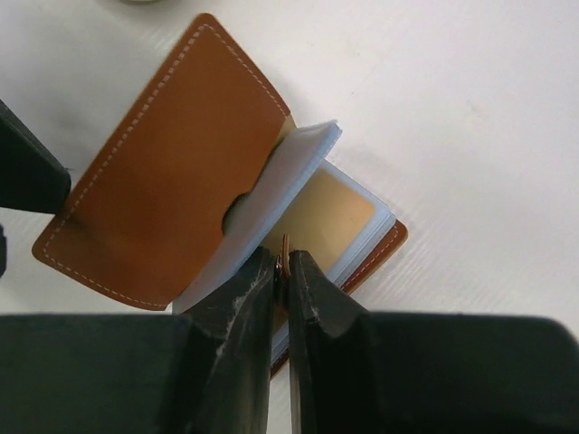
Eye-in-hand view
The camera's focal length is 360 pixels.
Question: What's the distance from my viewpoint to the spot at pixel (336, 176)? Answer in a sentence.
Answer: It's 6.1 in away.

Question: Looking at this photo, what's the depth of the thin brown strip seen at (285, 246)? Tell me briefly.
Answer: Estimated at 5.6 in.

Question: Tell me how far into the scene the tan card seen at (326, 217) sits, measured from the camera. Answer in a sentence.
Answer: The camera is 6.0 in from the tan card seen at (326, 217).

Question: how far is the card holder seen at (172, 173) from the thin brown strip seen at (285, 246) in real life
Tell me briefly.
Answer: roughly 2.0 in

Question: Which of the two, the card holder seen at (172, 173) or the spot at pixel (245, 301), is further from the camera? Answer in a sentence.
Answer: That would be the card holder seen at (172, 173).

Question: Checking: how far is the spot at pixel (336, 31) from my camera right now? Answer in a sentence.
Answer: The spot at pixel (336, 31) sits about 7.4 in away.

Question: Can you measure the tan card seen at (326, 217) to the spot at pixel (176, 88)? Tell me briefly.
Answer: Around 3.1 in.

